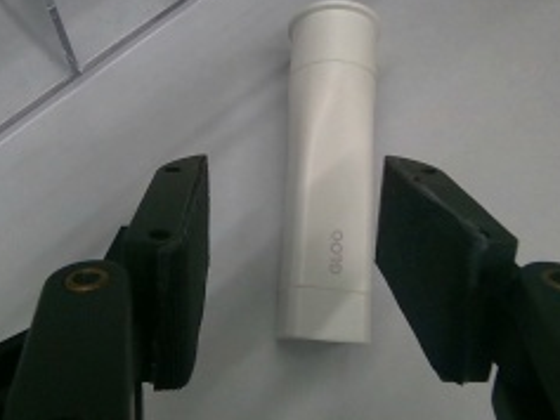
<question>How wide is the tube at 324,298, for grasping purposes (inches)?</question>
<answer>0.9 inches</answer>
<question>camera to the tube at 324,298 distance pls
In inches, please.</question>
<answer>5.0 inches</answer>
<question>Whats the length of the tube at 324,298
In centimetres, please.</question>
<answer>9.1 centimetres</answer>
